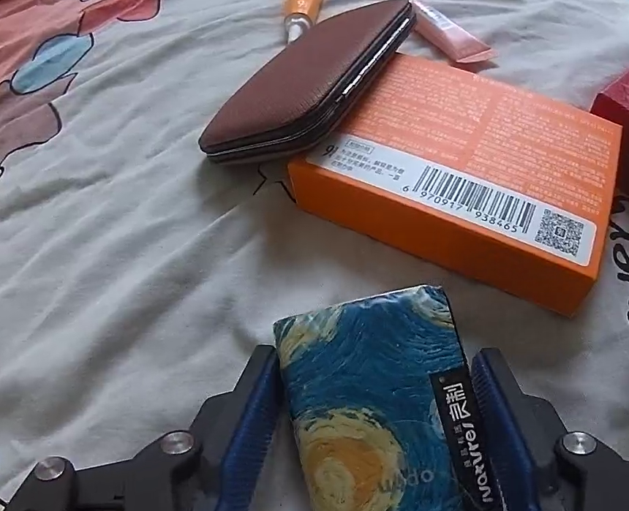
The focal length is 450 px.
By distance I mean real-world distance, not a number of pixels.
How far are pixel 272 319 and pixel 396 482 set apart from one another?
0.061 metres

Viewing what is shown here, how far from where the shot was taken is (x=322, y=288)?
0.452ft

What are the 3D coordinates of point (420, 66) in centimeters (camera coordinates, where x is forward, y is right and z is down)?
(16.1, 4.0, -7.4)

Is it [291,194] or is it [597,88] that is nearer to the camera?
[291,194]

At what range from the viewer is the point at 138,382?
129 millimetres

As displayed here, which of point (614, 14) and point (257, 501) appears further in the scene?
point (614, 14)

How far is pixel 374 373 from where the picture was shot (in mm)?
102

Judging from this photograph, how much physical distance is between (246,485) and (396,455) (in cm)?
3.4

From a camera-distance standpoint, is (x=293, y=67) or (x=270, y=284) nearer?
(x=270, y=284)

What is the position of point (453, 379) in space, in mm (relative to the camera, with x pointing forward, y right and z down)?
(99, 32, 29)

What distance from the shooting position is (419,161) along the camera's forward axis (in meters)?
0.133

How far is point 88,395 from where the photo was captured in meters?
0.128

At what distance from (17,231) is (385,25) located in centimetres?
17.6

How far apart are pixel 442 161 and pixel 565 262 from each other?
48 millimetres

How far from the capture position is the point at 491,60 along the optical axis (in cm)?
19.6

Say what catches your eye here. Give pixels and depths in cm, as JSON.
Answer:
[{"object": "orange tube", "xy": [304, 6], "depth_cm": 21.5}, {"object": "quilt", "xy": [102, 218], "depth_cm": 16.3}, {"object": "tissue pack", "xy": [387, 423], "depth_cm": 9.8}]

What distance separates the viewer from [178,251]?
149 millimetres

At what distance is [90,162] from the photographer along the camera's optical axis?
181 millimetres
